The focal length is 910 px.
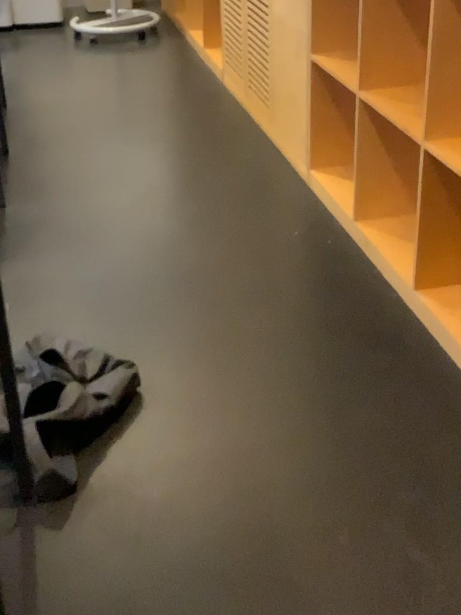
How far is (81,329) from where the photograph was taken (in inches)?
110

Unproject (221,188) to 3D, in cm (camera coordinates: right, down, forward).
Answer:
(-4, -49, 375)

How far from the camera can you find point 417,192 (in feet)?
8.91

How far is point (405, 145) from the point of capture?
296 cm

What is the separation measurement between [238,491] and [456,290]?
1.01 metres

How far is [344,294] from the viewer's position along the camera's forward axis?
296 centimetres

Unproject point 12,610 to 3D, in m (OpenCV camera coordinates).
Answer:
(-0.43, 0.59, 1.87)

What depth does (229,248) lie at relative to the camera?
3263mm

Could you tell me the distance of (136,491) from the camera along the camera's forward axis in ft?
7.18

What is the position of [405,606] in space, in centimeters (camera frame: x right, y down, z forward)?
(34, 58, 187)

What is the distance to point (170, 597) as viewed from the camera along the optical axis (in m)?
1.91

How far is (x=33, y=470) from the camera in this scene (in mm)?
2171

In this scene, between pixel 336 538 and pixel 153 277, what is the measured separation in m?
1.30

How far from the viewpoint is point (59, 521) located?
211 cm

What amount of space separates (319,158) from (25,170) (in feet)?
4.27
